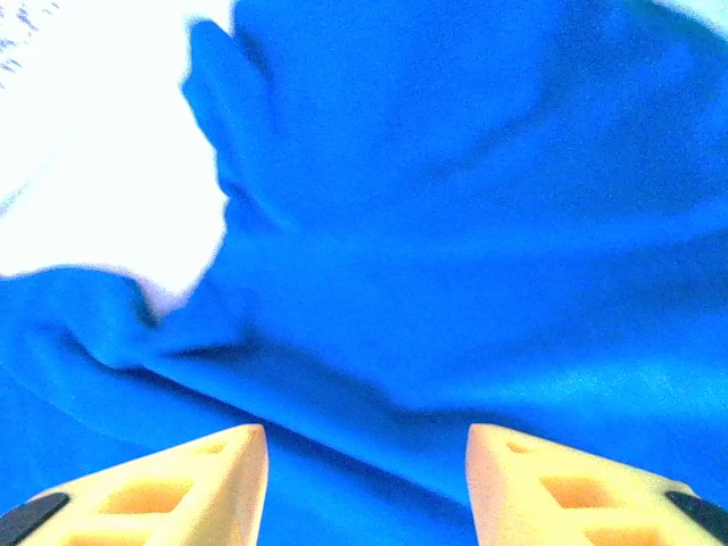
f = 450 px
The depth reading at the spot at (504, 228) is 0.169 m.
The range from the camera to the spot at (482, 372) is 0.170 m.
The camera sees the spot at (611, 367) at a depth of 0.149 m.
